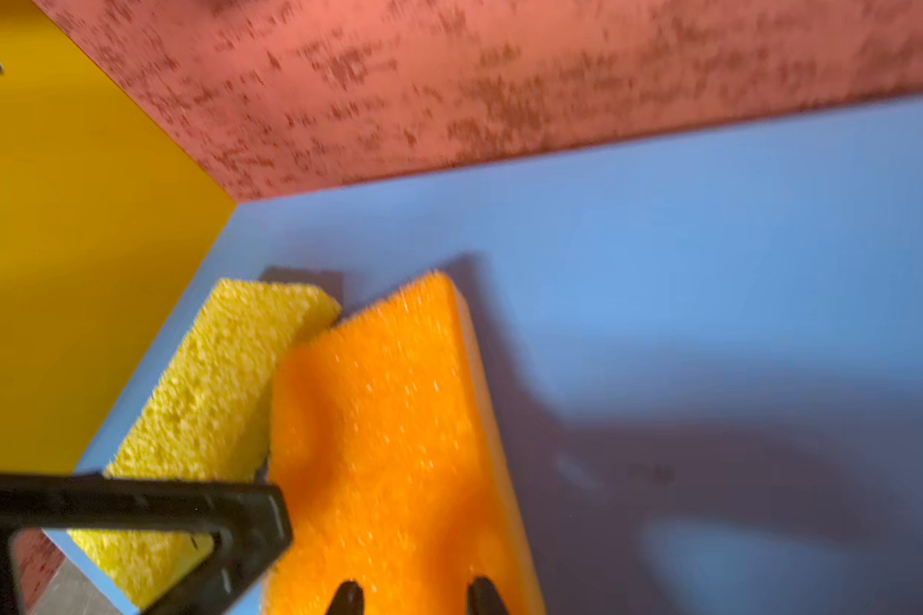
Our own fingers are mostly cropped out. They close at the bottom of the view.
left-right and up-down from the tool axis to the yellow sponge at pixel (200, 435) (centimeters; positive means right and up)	-8, -3
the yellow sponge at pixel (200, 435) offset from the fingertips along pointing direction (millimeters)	92
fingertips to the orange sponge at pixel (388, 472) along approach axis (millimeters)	38
